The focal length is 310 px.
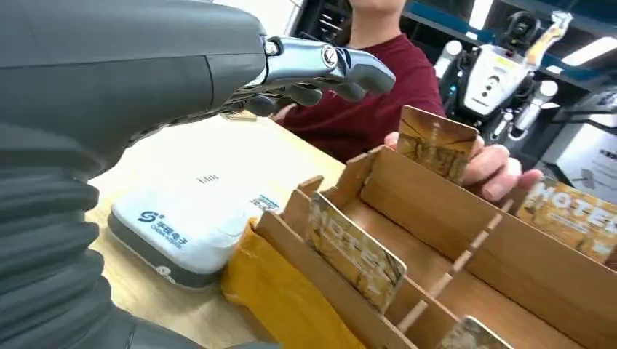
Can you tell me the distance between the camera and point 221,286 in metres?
0.193

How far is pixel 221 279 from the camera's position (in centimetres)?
19.5

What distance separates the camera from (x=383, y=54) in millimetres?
686
